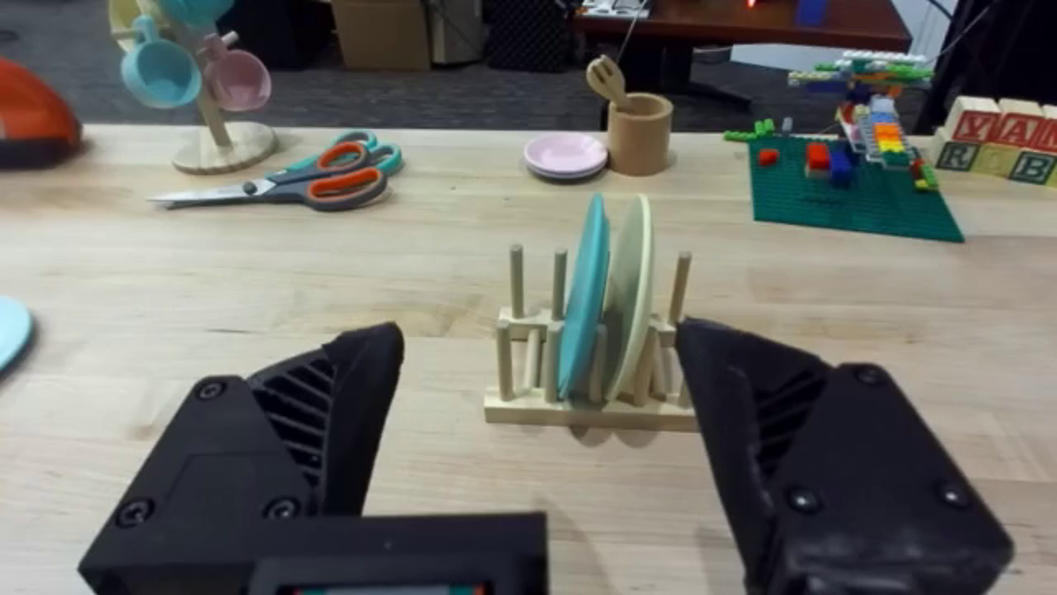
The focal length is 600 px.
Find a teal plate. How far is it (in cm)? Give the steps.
Pixel: (582, 298)
Endpoints: (568, 398), (604, 203)
Apparent span = √((604 - 568)² + (398 - 203)²) = 198 px
True span ≈ 10.1 cm
Distance = focal length × true span / apparent span = 600 × 10.1 / 198 = 30.6 cm
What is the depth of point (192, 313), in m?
0.43
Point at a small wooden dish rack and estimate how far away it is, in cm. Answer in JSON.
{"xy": [552, 409], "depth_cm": 33.9}
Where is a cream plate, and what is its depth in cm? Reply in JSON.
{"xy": [630, 298], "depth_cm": 29.6}
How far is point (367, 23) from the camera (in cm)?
296.0
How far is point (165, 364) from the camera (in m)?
0.39
